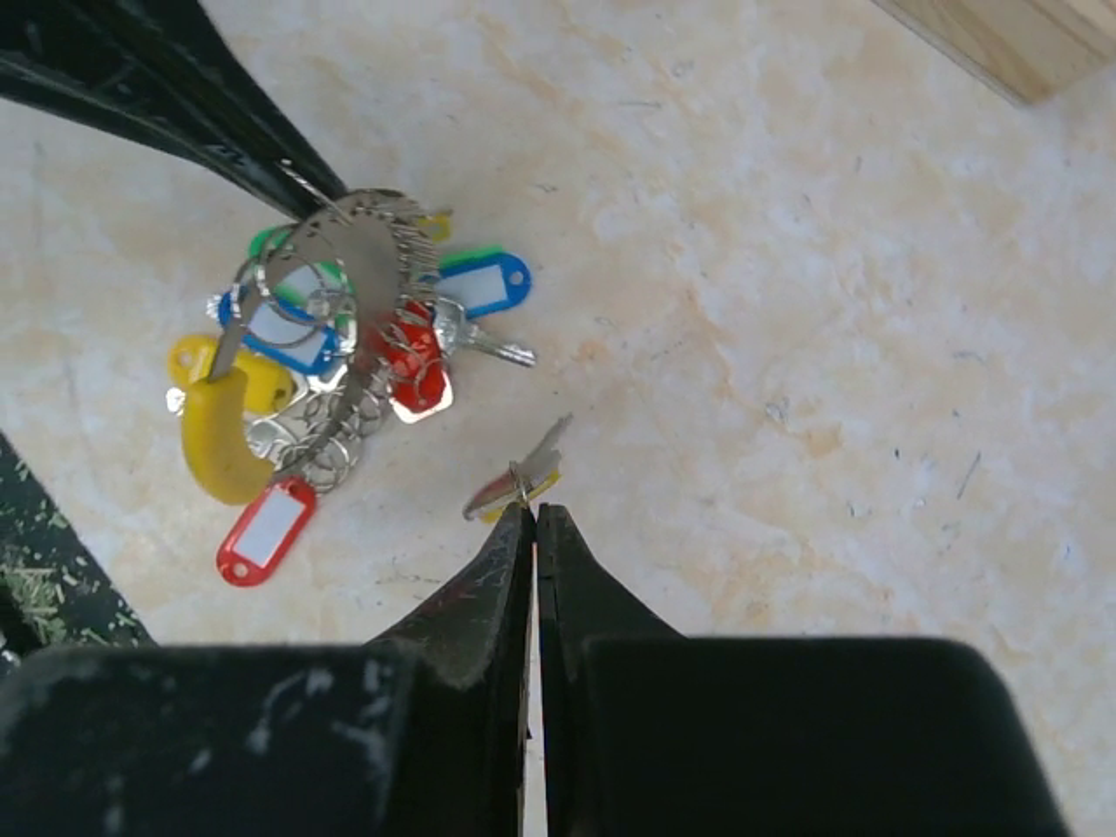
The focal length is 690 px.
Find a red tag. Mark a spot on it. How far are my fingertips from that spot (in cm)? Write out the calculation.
Where the fingertips would meet: at (540, 517), depth ≈ 14.9 cm
Red tag: at (265, 530), depth ≈ 26.9 cm
Forward = object depth − fingertip depth = 26.9 − 14.9 = 12.0 cm
Right of the fingertips ≈ -11.2 cm
Down from the fingertips ≈ 2.2 cm
Straight-line distance = √(forward² + right² + down²) = √(12.0² + (-11.2)² + 2.2²) = 16.6 cm
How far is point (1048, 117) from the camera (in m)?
0.324
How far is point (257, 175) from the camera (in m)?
0.141
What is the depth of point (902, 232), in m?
0.312
